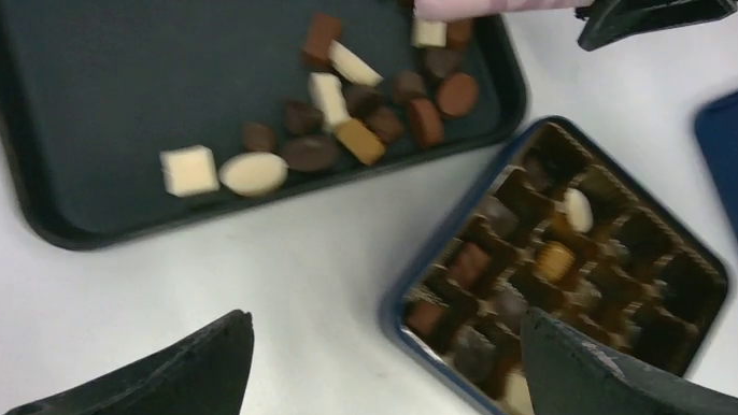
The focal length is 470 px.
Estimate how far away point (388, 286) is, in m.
0.327
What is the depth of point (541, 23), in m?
0.379
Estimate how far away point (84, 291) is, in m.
0.286
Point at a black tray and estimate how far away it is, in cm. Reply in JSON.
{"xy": [126, 81], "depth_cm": 30.6}
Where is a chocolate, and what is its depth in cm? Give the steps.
Pixel: (309, 153)
Endpoints: (281, 154), (339, 154)
Apparent size = 339 - 281 = 58 px
Real size ≈ 3.8 cm
Distance from the camera = focal length · real size / apparent size = 470 · 3.8 / 58 = 30.8 cm
